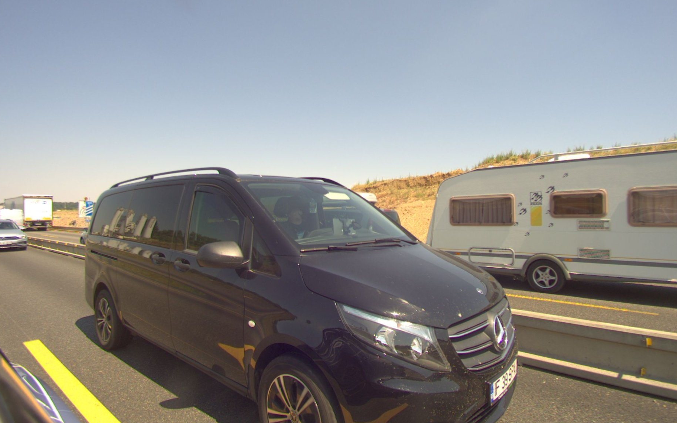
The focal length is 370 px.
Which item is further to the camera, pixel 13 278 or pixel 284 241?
pixel 13 278

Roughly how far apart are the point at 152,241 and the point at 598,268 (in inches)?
273

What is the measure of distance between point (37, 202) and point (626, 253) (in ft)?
168

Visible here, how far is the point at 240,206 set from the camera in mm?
5139

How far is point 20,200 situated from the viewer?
41.1 m

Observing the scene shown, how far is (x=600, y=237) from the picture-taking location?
6365 millimetres

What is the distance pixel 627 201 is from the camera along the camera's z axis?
740 centimetres

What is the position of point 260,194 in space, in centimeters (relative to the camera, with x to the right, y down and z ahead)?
(-96, -20, 449)

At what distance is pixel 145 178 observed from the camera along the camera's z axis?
4111 millimetres

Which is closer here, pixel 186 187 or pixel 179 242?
pixel 186 187

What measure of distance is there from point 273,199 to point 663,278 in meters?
6.16

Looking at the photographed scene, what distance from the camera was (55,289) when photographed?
7778 mm

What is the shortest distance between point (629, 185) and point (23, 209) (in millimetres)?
50988

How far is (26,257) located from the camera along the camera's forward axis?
14702 mm

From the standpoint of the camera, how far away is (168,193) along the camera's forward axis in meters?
3.82

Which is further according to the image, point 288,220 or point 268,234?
point 288,220

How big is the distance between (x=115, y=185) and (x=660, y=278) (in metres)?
7.99

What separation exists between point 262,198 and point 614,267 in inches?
233

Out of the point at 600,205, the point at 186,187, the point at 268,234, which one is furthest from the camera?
the point at 600,205

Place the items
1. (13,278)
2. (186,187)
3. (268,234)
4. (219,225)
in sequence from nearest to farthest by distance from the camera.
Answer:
(268,234), (186,187), (219,225), (13,278)

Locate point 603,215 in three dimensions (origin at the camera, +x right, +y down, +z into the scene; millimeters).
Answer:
(4560, 66, 6360)

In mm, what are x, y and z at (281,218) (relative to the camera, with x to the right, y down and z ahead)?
(-691, 80, 4457)

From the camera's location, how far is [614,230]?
6.23 meters
